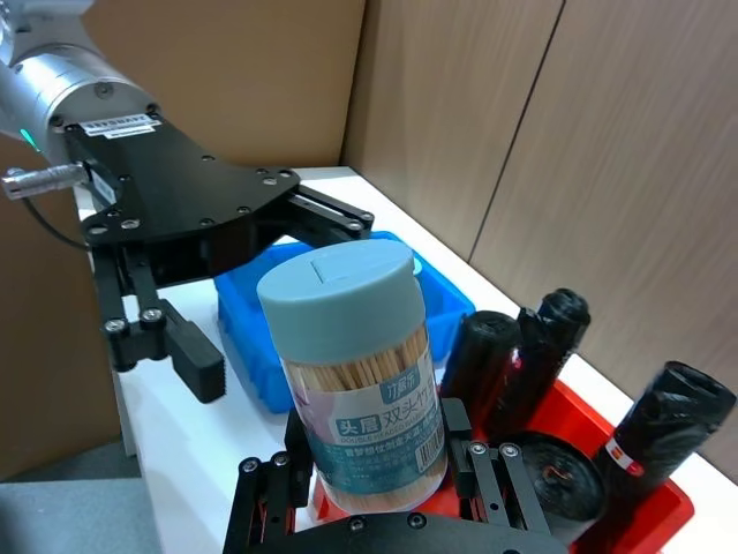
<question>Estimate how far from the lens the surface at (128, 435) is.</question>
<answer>98.8 cm</answer>
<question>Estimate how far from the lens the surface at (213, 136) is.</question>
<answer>79.3 cm</answer>
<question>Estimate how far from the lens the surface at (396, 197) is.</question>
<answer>83.9 cm</answer>
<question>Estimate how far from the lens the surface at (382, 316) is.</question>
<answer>11.6 cm</answer>
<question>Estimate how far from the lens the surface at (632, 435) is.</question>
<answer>31.7 cm</answer>
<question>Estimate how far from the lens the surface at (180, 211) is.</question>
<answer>16.8 cm</answer>
